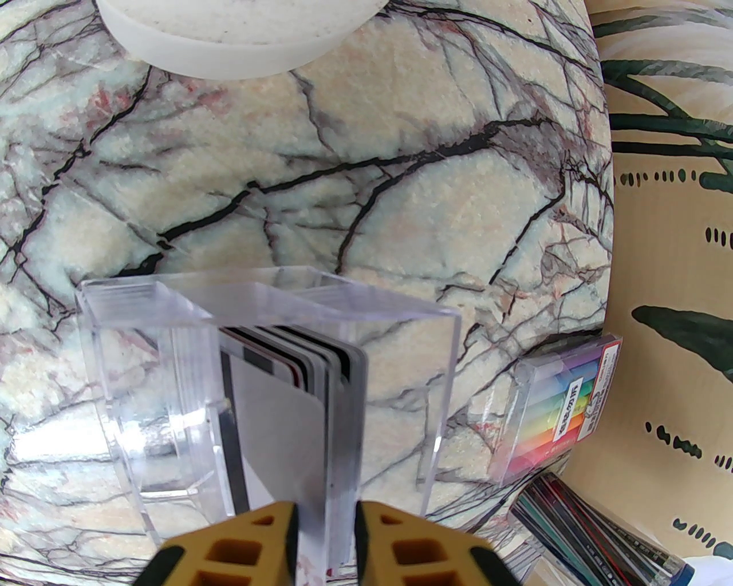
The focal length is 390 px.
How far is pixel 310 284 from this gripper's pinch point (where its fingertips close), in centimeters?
8.5

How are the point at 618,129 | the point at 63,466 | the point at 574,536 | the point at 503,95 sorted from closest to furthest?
the point at 63,466
the point at 503,95
the point at 574,536
the point at 618,129

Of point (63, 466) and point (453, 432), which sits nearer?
point (63, 466)

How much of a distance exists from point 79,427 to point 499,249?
0.22 metres

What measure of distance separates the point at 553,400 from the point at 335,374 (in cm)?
21.7

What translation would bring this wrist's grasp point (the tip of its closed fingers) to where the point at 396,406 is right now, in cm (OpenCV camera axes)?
(3.1, 0.7, 9.7)

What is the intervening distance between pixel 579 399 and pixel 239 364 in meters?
0.26

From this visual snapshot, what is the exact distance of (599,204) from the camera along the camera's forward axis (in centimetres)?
22.2

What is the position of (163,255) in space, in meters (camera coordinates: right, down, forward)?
(-0.061, -0.015, 0.131)

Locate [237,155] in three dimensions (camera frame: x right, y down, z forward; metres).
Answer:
(-0.034, -0.051, 0.132)

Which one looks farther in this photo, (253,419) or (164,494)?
(164,494)

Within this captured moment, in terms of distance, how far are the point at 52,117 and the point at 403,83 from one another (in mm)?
146

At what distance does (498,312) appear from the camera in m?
0.20

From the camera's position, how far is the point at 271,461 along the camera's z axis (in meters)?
0.10

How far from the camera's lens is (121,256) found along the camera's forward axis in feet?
0.41

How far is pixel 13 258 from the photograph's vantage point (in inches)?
4.18

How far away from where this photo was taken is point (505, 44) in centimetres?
16.3

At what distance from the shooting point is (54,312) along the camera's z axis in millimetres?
118

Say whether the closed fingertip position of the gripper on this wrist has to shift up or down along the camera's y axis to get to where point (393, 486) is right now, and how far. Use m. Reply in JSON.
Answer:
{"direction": "down", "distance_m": 0.062}

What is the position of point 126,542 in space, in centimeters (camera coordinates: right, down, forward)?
(-11.0, 13.2, 14.9)

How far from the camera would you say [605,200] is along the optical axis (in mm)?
225

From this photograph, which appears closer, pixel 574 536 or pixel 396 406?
pixel 396 406

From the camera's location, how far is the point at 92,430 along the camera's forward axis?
132mm

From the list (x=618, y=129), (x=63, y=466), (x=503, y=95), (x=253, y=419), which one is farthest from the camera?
(x=618, y=129)

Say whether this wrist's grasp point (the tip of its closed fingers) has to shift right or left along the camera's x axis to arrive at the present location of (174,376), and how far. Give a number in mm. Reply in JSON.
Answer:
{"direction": "left", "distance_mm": 63}

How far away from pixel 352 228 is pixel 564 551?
0.30 metres

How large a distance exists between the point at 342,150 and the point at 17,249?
136mm
